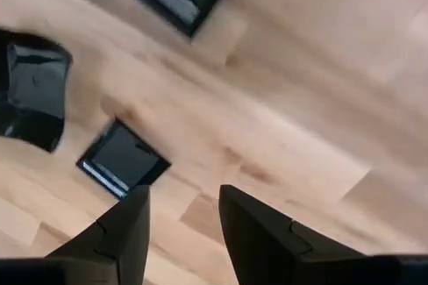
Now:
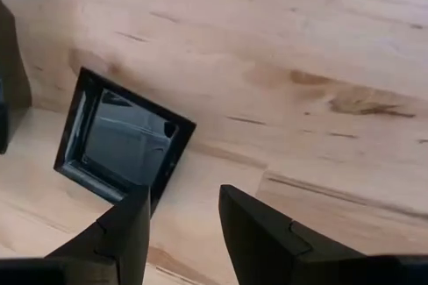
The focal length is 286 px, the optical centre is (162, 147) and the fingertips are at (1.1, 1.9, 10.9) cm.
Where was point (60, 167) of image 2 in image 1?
[81, 165]
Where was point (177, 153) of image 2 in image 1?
[156, 174]
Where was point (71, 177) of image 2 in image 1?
[88, 174]
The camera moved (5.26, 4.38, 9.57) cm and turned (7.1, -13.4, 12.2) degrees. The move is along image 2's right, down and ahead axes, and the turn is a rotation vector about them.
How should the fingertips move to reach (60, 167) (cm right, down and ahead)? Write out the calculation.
Match in image 1: (81, 165)
Lens distortion: small
Without the rotation = (81, 165) rotated by (-7.1, 13.4, -12.2) degrees = (158, 209)
Parallax in x = 158 - 60 = 98 px
Pixels from centre = 158 - 162 = -4 px
Depth = (focal length * move right - pixels from centre * move ahead) / parallax = (286 * 5.26 - (-4) * 9.57) / 98 = (1504.36 - (-38.28)) / 98 = 1542.64 / 98 = 15.7 cm
Right of the camera = (x - centre x) * depth / focal length = (60 - 162) * 15.7 / 286 = -5.6 cm
Down from the camera = (y - centre y) * depth / focal length = (167 - 147) * 15.7 / 286 = 1.1 cm
Offset = (right, down, depth) - fingertips = (-5.6, 1.1, 15.7) - (1.1, 1.9, 10.9) = (-6.7, -0.8, 4.8) cm
Between the fingers? no
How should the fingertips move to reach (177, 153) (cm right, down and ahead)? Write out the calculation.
Match in image 1: (156, 174)
Lens distortion: small
Without the rotation = (156, 174) rotated by (-7.1, 13.4, -12.2) degrees = (234, 205)
Parallax in x = 234 - 177 = 57 px
Pixels from centre = 234 - 162 = 72 px
Depth = (focal length * move right - pixels from centre * move ahead) / parallax = (286 * 5.26 - 72 * 9.57) / 57 = (1504.36 - 689.04) / 57 = 815.32 / 57 = 14.3 cm
Right of the camera = (x - centre x) * depth / focal length = (177 - 162) * 14.3 / 286 = 0.8 cm
Down from the camera = (y - centre y) * depth / focal length = (153 - 147) * 14.3 / 286 = 0.3 cm
Offset = (right, down, depth) - fingertips = (0.8, 0.3, 14.3) - (1.1, 1.9, 10.9) = (-0.3, -1.6, 3.4) cm
Between the fingers? no
